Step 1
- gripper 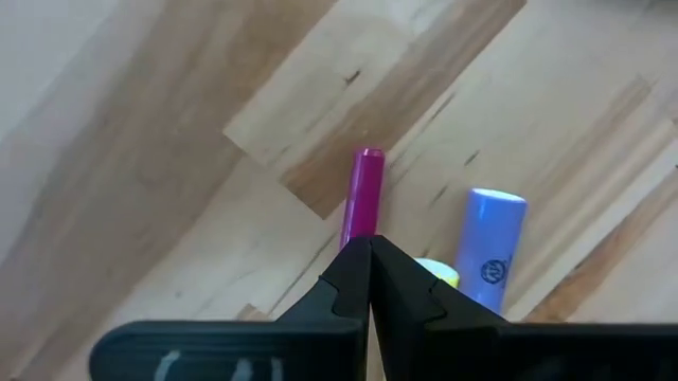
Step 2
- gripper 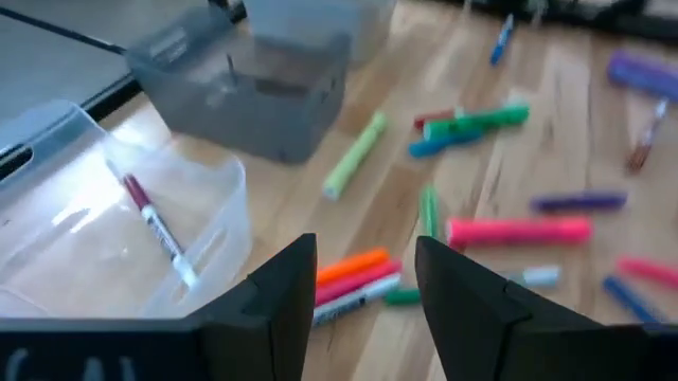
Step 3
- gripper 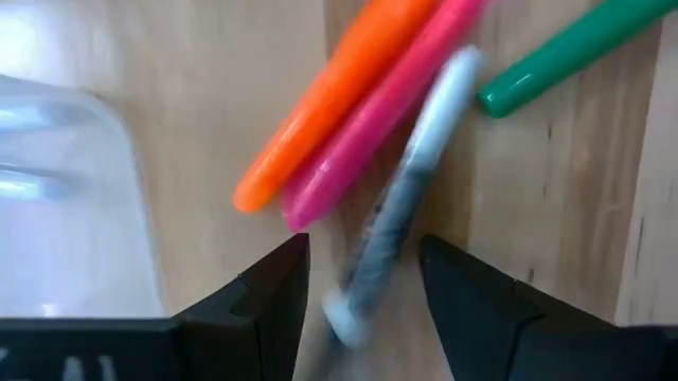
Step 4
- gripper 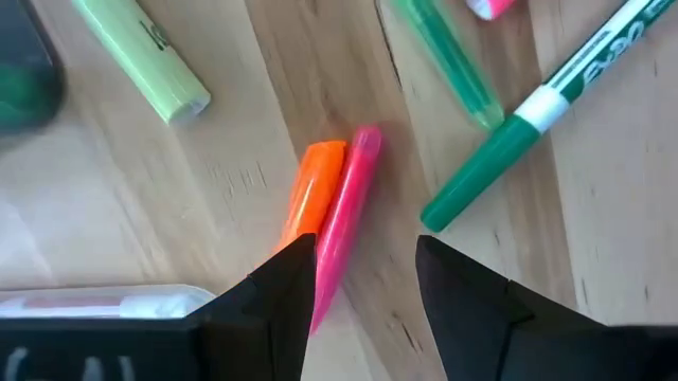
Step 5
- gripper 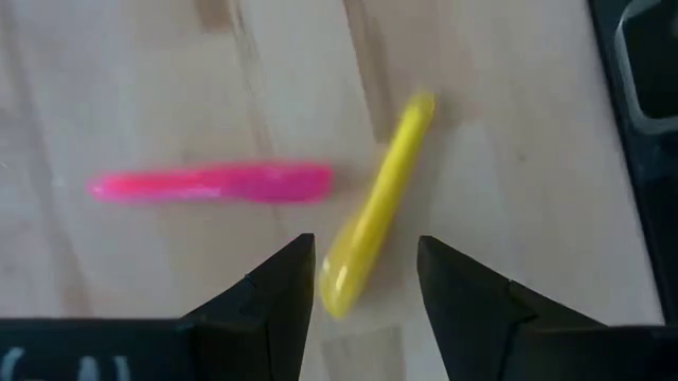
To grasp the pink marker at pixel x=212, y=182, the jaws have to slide left.
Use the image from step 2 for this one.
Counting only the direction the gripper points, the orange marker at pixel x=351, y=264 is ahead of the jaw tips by 13.3 cm.
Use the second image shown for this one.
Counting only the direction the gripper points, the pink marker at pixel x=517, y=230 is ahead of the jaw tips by 15.4 cm.
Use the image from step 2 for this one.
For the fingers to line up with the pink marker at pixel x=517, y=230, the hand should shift 13.2 cm right.
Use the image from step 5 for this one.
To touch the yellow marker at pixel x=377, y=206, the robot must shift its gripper 0.3 cm right, 0.9 cm up and 1.8 cm forward.
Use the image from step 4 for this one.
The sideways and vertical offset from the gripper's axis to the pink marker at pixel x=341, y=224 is 1.0 cm left and 0.3 cm up.
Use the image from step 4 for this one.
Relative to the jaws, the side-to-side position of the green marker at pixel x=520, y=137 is 4.6 cm right.
